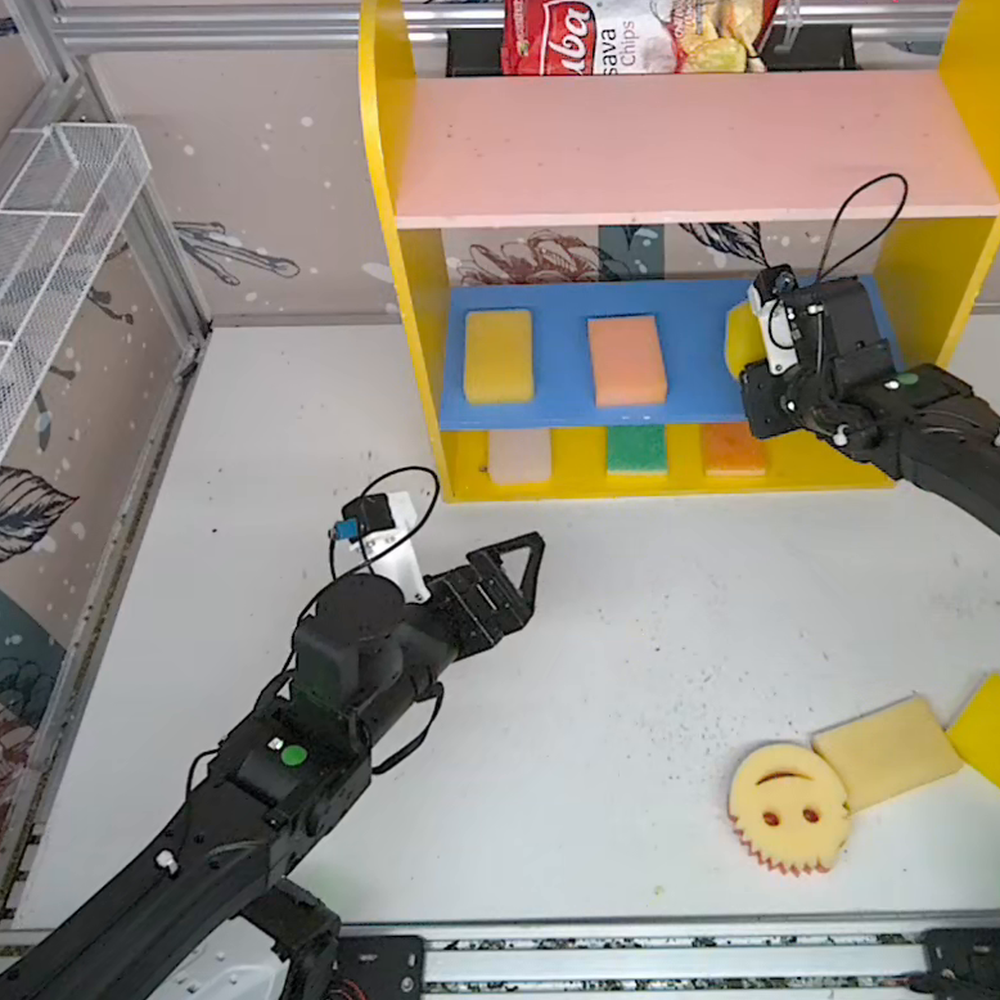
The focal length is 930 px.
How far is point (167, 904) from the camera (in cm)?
49.8
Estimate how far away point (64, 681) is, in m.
0.97
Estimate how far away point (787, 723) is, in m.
0.89
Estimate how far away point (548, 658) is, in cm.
92.7
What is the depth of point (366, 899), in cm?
80.1
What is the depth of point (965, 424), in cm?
62.9
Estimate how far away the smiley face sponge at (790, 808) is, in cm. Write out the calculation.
Physical span ≈ 10.2 cm
Endpoints: (749, 849), (832, 766)
Span in the image = √((832 − 749)² + (849 − 766)²) = 117 px
Distance from the camera = focal length × physical span / span in the image = 930 × 10.2 / 117 = 81.1 cm
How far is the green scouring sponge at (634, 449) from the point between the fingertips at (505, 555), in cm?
30.9
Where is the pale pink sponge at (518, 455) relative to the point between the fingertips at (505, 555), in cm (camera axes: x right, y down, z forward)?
-0.9, -6.9, 25.4
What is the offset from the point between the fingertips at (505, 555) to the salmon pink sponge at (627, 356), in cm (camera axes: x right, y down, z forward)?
11.0, -17.6, 17.4
